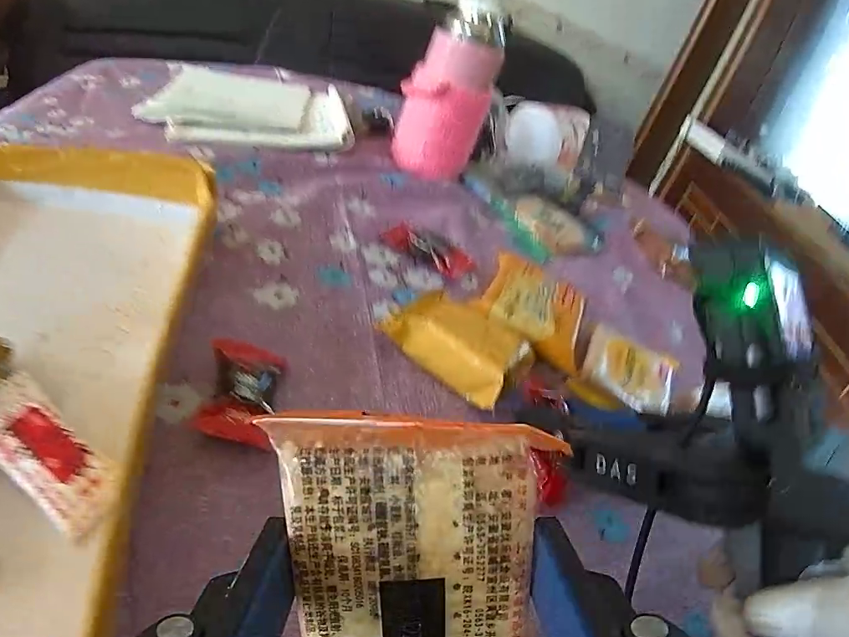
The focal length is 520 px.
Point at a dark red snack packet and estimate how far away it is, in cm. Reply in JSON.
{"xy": [429, 248], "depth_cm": 35.4}
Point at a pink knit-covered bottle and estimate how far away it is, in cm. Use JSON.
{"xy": [447, 89], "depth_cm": 40.7}
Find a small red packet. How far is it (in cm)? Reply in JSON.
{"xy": [248, 372], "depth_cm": 22.9}
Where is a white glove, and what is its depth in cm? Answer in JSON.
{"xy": [824, 619], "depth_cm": 11.3}
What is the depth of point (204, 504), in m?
0.194
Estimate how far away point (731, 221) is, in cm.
108.1
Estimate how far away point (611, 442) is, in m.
0.185
